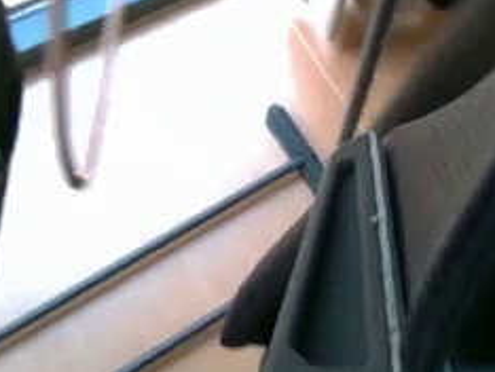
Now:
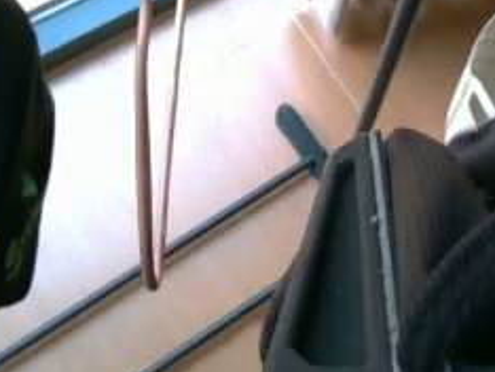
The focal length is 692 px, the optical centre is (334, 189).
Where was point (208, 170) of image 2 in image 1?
[192, 172]
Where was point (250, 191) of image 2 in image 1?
[237, 191]
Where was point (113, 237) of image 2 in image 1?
[93, 237]
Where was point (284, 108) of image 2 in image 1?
[275, 109]
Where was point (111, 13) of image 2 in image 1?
[95, 12]
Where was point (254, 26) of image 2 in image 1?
[248, 27]
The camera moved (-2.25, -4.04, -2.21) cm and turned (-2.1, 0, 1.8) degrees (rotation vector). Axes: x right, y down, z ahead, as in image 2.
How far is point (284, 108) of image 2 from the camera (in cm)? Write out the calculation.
Same point in image 1: (275, 109)
Lens distortion: small
Without the rotation = (275, 109) rotated by (2.1, 0, -1.8) degrees = (272, 85)
Parallax in y = 85 - 108 = -23 px
Pixels from centre = 85 - 189 = -104 px
Depth = (focal length * move down - pixels from centre * move ahead) / parallax = (692 * (-4.04) - (-104) * (-2.21)) / (-23) = (-2795.68 - 229.84) / (-23) = -3025.52 / (-23) = 131.5 cm
